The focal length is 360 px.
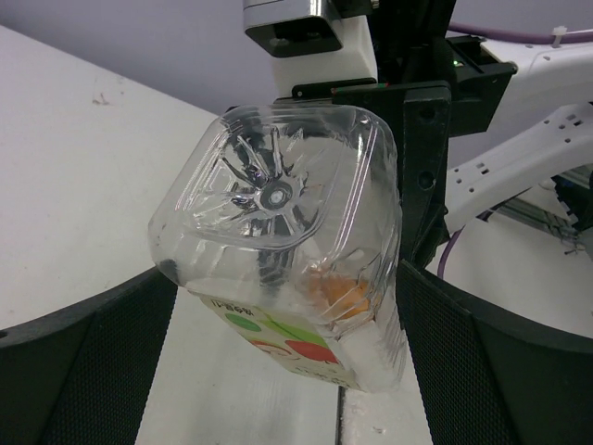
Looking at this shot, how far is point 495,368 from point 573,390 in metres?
0.021

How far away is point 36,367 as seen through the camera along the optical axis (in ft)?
0.237

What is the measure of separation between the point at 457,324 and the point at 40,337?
0.321 ft

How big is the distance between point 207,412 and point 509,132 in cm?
69.1

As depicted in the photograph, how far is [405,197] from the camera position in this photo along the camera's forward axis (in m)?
0.192

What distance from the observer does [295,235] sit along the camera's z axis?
0.119m

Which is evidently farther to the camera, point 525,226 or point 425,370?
point 525,226

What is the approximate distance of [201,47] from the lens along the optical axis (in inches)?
25.30

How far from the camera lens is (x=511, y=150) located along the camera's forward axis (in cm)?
40.9

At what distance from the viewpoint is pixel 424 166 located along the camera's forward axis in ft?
0.612

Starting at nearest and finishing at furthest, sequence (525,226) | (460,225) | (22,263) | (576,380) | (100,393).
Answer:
1. (576,380)
2. (100,393)
3. (22,263)
4. (460,225)
5. (525,226)

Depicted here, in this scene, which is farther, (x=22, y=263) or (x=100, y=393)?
(x=22, y=263)

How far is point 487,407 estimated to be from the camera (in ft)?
0.267

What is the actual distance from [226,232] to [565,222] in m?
1.010

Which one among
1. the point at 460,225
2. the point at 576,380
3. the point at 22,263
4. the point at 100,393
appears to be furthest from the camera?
the point at 460,225

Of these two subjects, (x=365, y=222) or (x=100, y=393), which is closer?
(x=100, y=393)

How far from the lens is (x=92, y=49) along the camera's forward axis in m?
0.663

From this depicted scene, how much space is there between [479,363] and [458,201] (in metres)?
0.361

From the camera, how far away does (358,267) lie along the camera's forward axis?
0.116 m

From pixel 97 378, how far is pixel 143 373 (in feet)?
0.082

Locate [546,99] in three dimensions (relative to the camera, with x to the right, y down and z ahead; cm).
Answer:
(21.1, -10.9, 30.9)

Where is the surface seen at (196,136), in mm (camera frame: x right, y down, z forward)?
(-178, -149, 606)

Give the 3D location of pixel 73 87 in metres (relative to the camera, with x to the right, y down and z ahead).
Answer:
(-0.366, -0.220, 0.570)
